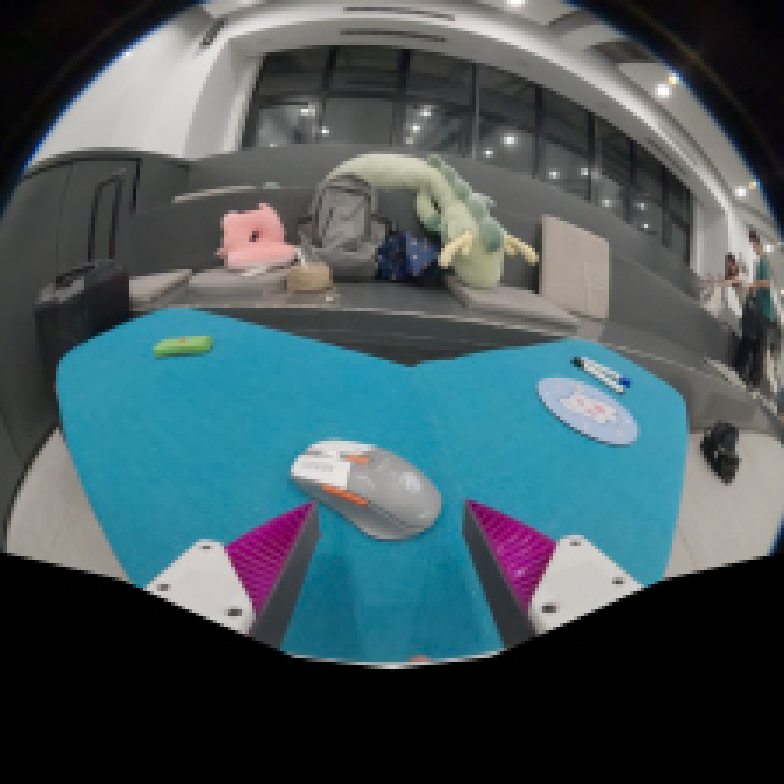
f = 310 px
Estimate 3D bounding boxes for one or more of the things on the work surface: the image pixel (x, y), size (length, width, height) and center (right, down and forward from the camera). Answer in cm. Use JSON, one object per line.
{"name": "gray computer mouse", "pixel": [372, 488], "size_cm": [11.7, 5.6, 3.4], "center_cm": [-2.1, 7.5, 23.3]}

